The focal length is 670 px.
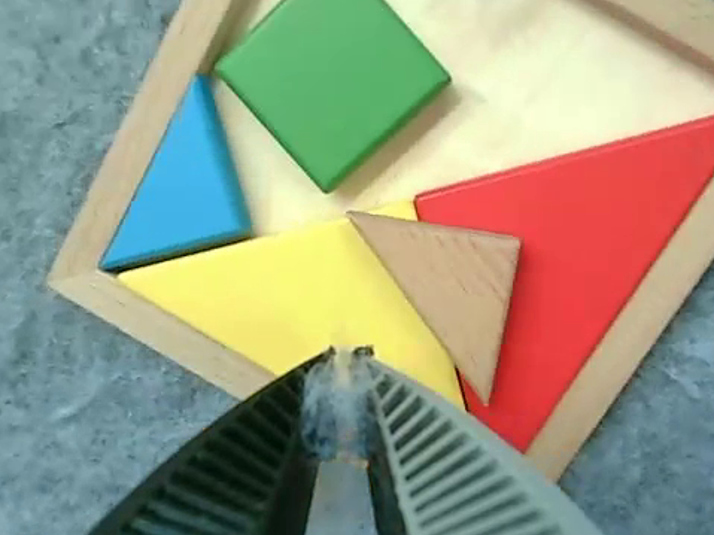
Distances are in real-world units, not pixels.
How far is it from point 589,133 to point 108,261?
4.25 inches

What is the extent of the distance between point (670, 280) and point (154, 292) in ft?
0.361

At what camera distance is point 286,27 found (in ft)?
0.452

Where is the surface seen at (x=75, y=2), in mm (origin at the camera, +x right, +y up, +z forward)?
(-63, 59, 152)

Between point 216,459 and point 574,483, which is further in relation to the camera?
point 574,483

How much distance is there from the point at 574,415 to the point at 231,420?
0.246 feet

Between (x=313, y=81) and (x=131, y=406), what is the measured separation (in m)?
0.089

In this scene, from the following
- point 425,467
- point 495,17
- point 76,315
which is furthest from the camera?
point 76,315

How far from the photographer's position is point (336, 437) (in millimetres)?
114

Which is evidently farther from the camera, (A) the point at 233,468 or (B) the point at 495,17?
(B) the point at 495,17

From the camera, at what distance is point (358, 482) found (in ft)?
0.523

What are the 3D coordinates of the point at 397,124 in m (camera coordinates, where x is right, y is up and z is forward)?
(0.008, 0.029, 0.138)

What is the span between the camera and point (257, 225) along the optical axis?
151 mm

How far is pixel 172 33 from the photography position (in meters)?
0.143

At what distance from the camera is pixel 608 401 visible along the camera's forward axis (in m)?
0.142

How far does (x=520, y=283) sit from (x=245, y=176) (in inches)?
2.54

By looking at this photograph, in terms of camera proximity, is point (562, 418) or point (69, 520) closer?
point (562, 418)

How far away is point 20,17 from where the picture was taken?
0.155 metres

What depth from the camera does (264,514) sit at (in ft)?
0.296

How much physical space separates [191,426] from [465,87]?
0.333 ft

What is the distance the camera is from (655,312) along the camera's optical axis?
0.449 ft

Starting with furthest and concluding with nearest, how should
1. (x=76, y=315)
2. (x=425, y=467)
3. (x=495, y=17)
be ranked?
1. (x=76, y=315)
2. (x=495, y=17)
3. (x=425, y=467)

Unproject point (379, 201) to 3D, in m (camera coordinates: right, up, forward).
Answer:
(0.005, 0.014, 0.146)
